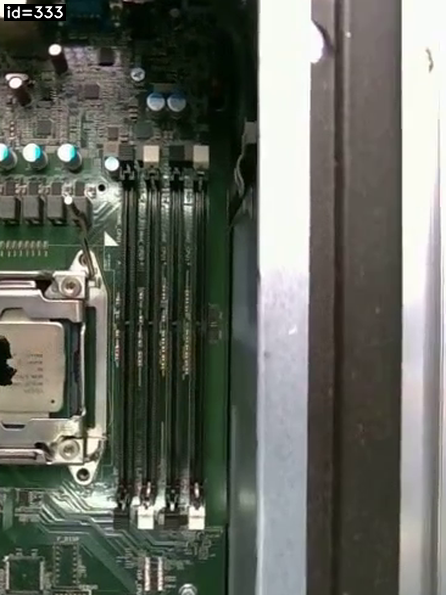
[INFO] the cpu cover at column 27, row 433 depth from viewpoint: 0.197 m.
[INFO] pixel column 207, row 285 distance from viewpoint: 0.212 m.
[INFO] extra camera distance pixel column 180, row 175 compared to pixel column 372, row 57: 0.139 m.
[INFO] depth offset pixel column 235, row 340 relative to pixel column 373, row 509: 0.141 m.
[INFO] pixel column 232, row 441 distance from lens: 0.204 m.
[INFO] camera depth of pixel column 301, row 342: 0.064 m.
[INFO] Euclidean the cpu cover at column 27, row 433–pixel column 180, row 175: 0.127 m.
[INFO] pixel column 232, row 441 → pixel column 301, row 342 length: 0.151 m.
